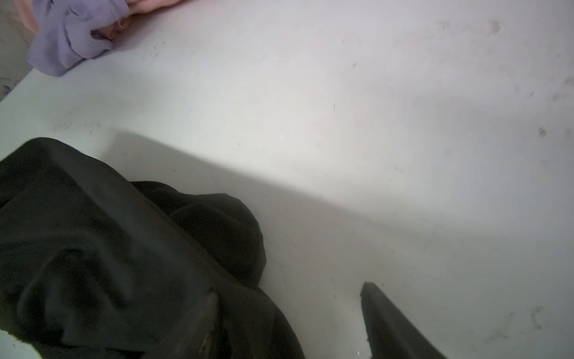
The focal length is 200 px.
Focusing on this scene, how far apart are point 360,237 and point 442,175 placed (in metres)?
0.092

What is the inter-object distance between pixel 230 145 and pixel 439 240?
0.739 ft

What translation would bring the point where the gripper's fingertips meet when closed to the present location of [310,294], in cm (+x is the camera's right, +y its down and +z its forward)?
(1.9, 4.4, 7.9)

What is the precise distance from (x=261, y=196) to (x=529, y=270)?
22.2 centimetres

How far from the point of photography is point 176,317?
0.418 ft

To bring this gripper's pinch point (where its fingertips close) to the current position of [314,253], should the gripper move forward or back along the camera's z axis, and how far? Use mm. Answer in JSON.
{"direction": "forward", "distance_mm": 89}

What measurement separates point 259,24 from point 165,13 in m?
0.209

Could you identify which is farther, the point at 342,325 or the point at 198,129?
the point at 198,129

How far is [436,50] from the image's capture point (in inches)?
9.15

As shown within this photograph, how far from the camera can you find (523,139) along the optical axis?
7.13 inches

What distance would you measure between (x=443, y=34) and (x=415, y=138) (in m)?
0.141

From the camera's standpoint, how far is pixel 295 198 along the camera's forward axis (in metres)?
0.204

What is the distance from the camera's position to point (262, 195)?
212 mm

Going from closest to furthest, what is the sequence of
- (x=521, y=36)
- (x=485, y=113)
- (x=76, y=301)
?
1. (x=76, y=301)
2. (x=485, y=113)
3. (x=521, y=36)

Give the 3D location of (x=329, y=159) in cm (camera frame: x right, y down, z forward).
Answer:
(4.1, -1.8, 21.1)

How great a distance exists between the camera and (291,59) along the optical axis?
27.3cm

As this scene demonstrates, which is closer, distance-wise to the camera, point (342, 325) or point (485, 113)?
point (342, 325)

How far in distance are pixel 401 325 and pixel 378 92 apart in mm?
220

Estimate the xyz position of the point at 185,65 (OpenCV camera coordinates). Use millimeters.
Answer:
(-163, -164, 314)

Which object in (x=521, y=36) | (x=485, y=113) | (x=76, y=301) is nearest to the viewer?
(x=76, y=301)

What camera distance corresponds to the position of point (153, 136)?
0.275m

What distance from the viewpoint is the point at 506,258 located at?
15.5 centimetres

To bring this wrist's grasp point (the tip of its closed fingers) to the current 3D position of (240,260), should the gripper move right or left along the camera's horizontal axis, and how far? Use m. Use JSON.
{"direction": "left", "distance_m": 0.042}

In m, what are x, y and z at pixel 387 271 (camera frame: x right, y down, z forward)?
(0.081, 0.073, 0.168)

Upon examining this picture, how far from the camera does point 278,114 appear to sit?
0.245m

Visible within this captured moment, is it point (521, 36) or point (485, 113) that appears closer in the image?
point (485, 113)

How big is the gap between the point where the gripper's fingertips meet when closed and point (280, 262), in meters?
0.096
